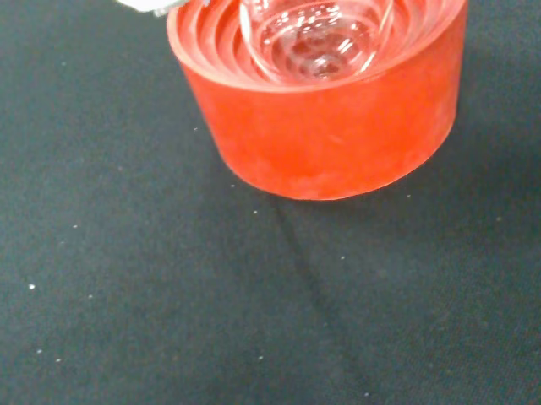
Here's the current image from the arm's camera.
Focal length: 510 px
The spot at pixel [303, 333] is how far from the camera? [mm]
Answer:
149 mm or so.
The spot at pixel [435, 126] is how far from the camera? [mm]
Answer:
166 mm or so.
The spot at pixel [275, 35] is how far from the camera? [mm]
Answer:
166 mm or so.
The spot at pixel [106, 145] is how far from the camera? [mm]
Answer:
213 mm or so.
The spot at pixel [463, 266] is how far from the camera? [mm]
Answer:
150 mm or so.
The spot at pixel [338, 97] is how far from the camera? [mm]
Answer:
137 mm or so.
